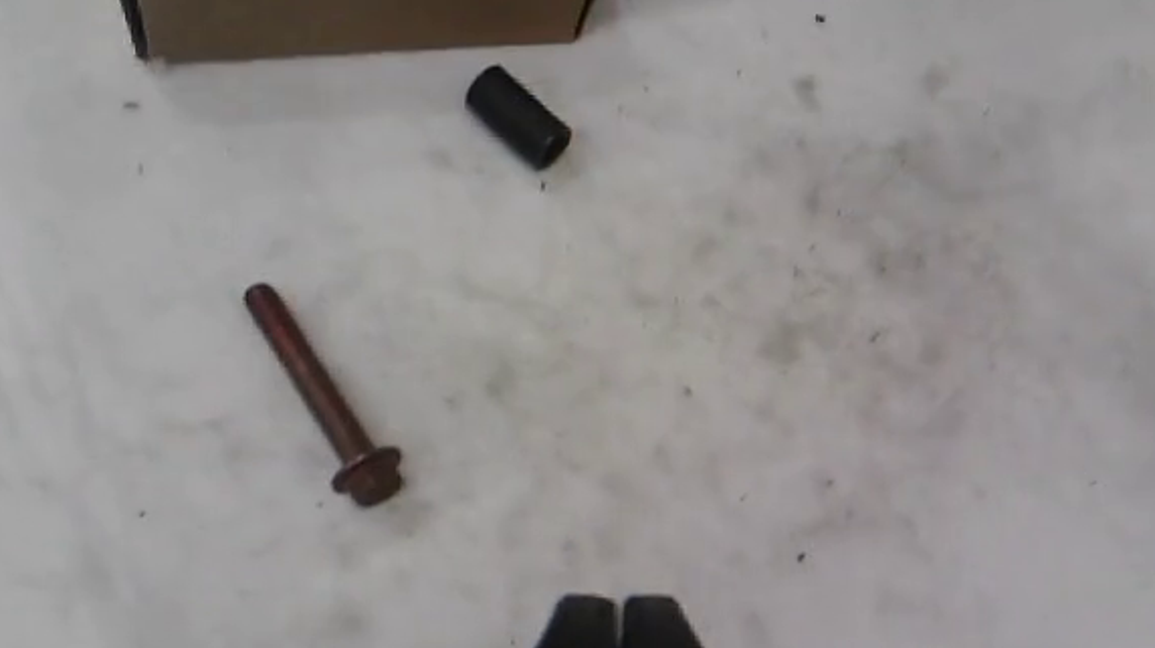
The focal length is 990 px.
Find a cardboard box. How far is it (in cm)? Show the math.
Pixel: (192, 9)
Edge pixels: (124, 10), (586, 10)
Span in pixels = 586 - 124 = 462 px
True span: about 14.9 cm
Depth = focal length * true span / span in pixels = 990 * 14.9 / 462 = 31.9 cm
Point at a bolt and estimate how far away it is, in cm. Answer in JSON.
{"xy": [368, 477], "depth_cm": 26.5}
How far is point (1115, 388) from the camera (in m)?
0.359
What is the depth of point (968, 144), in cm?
39.5
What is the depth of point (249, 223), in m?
0.305
